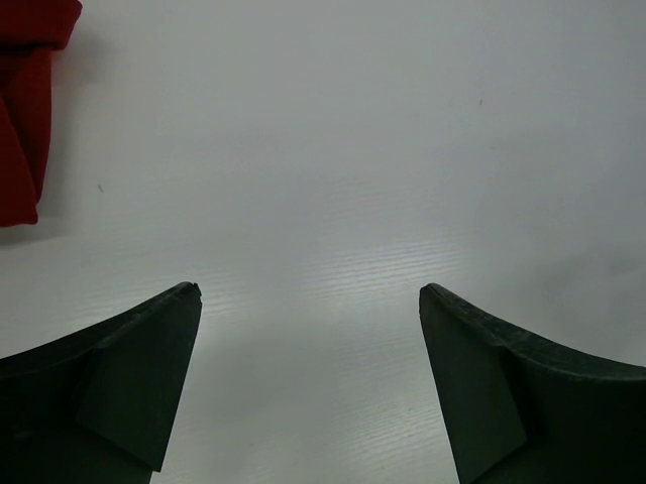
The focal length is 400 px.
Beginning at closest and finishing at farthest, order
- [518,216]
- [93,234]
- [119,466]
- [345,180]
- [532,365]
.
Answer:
[532,365], [119,466], [93,234], [345,180], [518,216]

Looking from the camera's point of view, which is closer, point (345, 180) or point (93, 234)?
point (93, 234)

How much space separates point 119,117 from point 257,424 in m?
0.267

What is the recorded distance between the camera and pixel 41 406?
0.067 m

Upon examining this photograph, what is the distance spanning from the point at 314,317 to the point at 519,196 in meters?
0.238

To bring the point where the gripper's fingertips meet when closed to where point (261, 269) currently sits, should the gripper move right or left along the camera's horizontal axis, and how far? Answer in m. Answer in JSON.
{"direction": "left", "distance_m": 0.046}

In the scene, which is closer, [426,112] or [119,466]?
[119,466]

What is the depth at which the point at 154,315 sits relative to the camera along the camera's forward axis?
111 millimetres

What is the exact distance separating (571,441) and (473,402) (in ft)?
0.123

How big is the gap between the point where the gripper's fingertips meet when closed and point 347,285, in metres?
0.185

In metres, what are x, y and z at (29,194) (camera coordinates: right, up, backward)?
(-0.199, 0.036, -0.262)

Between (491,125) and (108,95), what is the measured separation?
1.166 ft

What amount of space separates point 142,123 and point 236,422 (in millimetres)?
249

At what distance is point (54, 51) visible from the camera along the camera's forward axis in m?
0.319

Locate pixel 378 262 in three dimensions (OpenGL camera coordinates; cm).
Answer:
(4.5, -1.3, -34.3)

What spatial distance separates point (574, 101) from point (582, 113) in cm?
1.6

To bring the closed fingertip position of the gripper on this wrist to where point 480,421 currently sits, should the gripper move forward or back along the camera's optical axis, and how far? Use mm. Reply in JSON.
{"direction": "back", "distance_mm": 56}

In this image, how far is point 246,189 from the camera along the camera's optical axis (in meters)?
0.330

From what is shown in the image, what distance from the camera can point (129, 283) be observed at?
0.970 feet

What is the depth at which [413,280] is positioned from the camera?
0.346 metres

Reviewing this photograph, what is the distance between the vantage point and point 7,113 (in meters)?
0.259

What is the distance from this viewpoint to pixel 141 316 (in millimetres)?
107

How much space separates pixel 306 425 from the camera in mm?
303

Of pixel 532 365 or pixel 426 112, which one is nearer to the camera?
pixel 532 365

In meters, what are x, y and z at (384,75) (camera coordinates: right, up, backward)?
(0.057, 0.168, -0.383)

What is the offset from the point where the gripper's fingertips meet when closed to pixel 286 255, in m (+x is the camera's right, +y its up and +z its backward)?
(-0.027, 0.010, -0.177)

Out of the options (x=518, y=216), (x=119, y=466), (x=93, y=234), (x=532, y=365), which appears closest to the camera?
(x=532, y=365)
